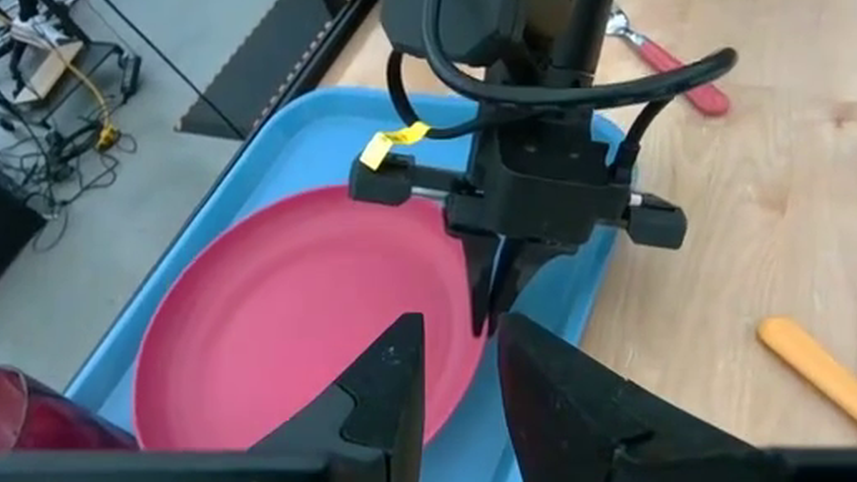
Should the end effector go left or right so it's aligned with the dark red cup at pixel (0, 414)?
Left
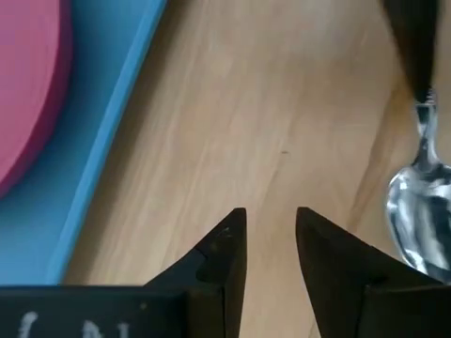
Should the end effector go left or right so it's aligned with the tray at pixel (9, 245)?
Left
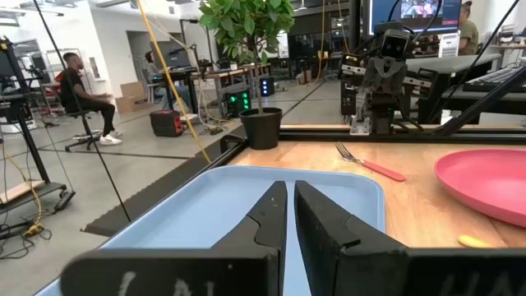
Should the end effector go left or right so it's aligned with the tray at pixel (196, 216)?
Left
